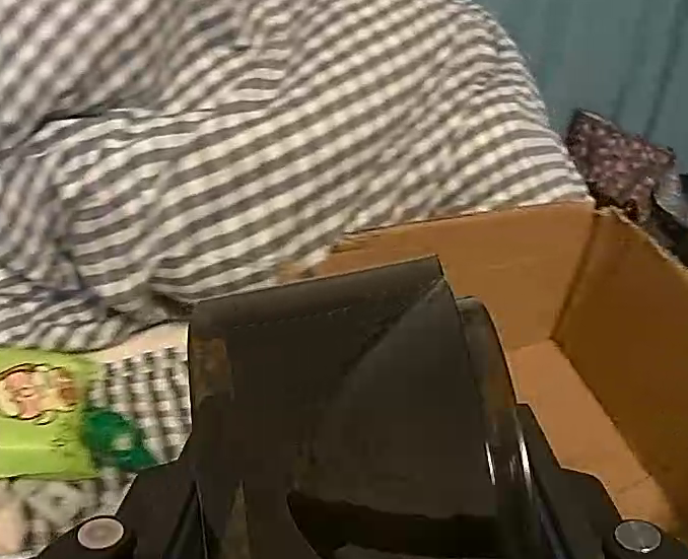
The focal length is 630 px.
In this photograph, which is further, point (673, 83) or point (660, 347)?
point (673, 83)

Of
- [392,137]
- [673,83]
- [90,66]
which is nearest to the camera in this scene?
[90,66]

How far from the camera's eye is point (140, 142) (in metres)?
0.413

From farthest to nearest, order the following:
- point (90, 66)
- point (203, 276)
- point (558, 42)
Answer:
point (558, 42)
point (203, 276)
point (90, 66)

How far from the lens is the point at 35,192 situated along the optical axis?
16.42 inches

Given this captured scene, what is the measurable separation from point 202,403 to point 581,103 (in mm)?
1987

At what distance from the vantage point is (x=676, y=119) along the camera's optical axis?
6.387 ft

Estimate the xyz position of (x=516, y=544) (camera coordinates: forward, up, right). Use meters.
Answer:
(0.083, -0.039, 0.025)

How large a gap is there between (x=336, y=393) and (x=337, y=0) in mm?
485

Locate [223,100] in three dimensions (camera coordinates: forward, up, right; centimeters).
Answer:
(43.7, 12.9, -8.8)

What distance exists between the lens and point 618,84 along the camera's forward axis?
5.987 ft

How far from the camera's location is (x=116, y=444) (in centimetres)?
40.1

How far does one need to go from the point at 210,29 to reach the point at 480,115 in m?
0.249

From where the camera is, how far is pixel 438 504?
3.33 inches

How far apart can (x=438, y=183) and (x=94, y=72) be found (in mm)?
298

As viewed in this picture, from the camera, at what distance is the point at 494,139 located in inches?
21.31

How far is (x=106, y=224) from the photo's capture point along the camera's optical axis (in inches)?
16.69

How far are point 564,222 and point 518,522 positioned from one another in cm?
39.6

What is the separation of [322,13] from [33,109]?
10.01 inches

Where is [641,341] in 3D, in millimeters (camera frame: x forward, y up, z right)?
(429, -48, 222)

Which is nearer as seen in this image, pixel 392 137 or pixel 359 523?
pixel 359 523

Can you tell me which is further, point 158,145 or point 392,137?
point 392,137

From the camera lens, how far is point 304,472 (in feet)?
0.292
